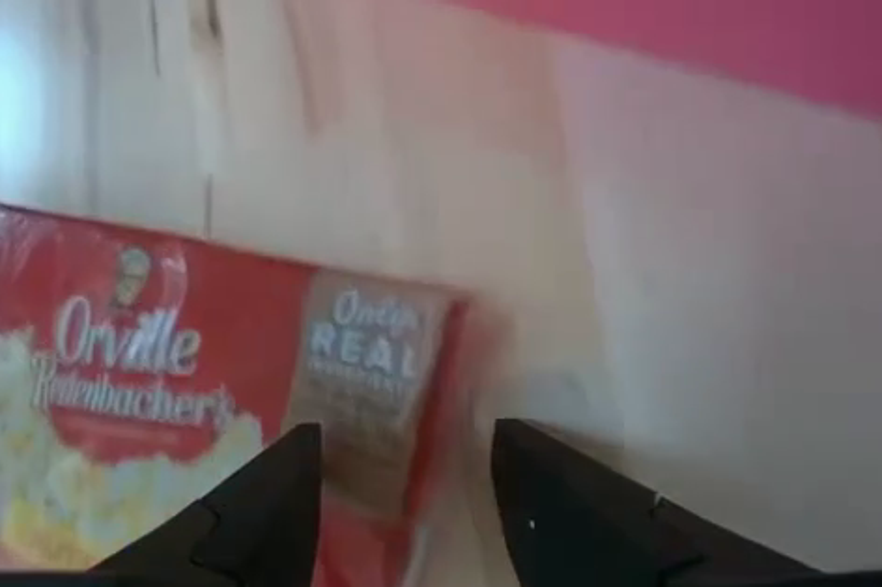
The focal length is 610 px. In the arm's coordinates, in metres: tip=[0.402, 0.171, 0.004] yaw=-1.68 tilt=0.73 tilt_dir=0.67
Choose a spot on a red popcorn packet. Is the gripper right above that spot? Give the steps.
Red popcorn packet: pixel (161, 421)
Going straight down, the gripper lands at: (431, 446)
Error right in the picture ~ -0.066 m
Error up in the picture ~ 0.006 m
Picture right, in the arm's axes = (cos(yaw), sin(yaw)) = (cos(-1.68), sin(-1.68)) = (-0.109, -0.994)
Picture up, in the arm's axes = (-sin(yaw), cos(yaw)) = (0.994, -0.109)
Move = error right * picture right + error up * picture up = -0.066 * (-0.109, -0.994) + 0.006 * (0.994, -0.109) = (0.013, 0.065) m
Goal = tip + move = (0.402, 0.171) + (0.013, 0.065) = (0.415, 0.236) m
Length of the move = sqrt(0.013**2 + 0.065**2) = 0.066 m
Lined up (within 0.02 m)? 0.066 >= 0.02, so no
